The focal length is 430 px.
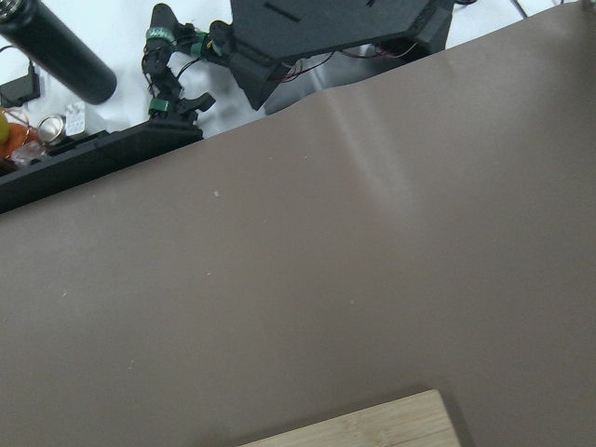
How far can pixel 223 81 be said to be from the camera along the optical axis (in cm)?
58.2

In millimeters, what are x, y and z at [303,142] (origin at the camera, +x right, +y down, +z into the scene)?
(5, -97, 505)

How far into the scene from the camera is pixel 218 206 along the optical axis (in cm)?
50.7

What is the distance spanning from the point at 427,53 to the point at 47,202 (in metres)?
0.50

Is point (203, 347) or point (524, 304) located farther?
point (203, 347)

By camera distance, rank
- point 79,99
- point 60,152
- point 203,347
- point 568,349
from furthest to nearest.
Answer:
1. point 79,99
2. point 60,152
3. point 203,347
4. point 568,349

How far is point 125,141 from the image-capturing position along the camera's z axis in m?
0.51

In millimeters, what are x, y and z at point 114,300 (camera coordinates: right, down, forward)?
(-215, 86, 504)

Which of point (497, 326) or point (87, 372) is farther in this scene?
point (87, 372)

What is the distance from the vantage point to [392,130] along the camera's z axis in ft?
1.60

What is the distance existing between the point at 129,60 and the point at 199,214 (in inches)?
10.85

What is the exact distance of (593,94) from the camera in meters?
0.45

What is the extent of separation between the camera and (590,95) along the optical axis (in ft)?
1.49

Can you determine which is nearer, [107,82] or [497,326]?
[497,326]

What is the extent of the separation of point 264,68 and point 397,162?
0.607 ft

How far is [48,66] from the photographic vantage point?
54.3 centimetres

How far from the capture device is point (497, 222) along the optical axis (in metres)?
0.44

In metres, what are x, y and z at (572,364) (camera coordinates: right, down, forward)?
(0.252, 0.128, 0.397)

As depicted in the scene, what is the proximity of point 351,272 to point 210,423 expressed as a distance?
21.4 cm

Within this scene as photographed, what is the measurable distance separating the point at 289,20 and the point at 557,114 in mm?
307

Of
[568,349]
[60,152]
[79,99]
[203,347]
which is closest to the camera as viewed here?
[568,349]

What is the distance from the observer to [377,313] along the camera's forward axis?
44.4cm

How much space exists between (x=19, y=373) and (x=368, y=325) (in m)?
0.41
